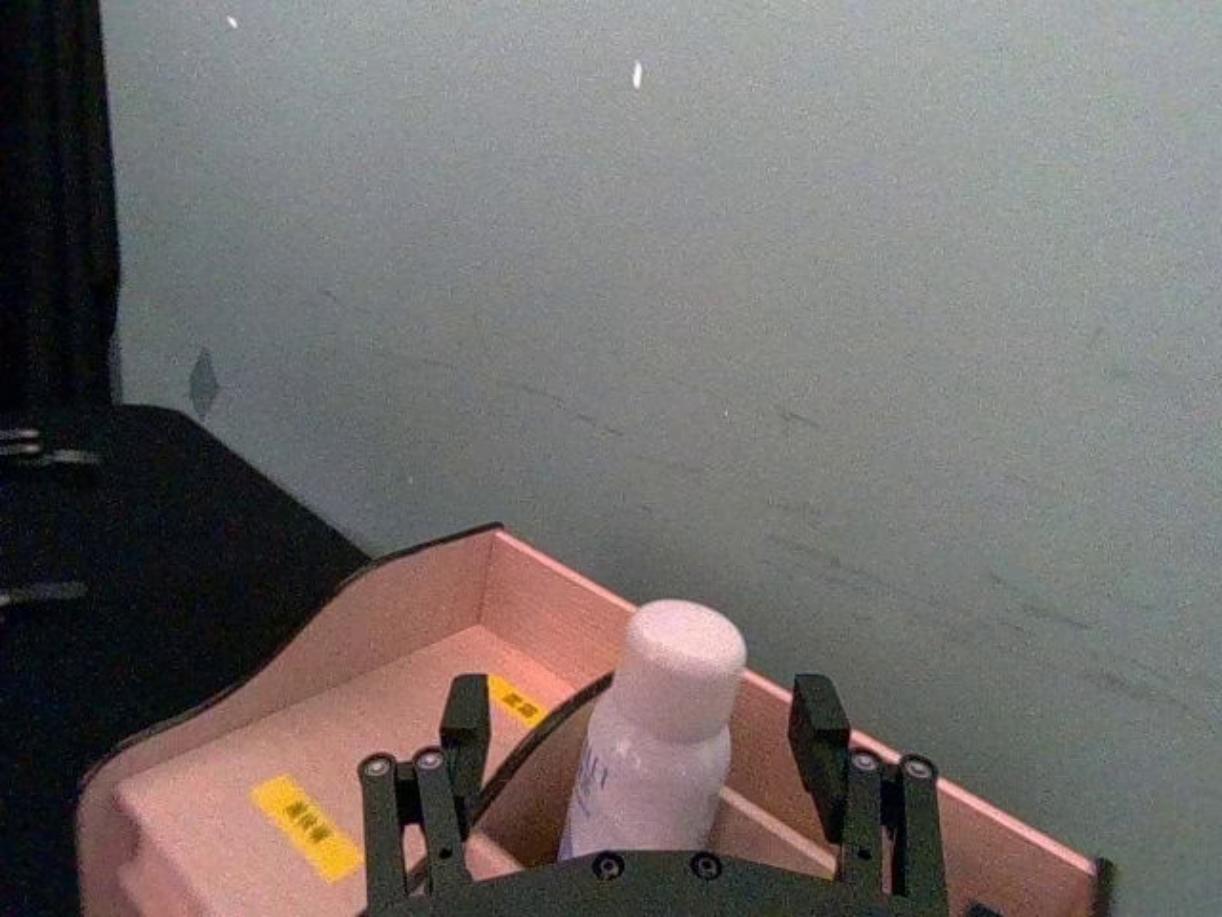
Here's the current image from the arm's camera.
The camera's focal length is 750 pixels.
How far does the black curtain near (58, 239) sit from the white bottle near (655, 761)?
About 87.7 centimeters.
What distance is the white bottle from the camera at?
About 20.9 centimeters.
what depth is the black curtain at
About 77.9 centimeters.
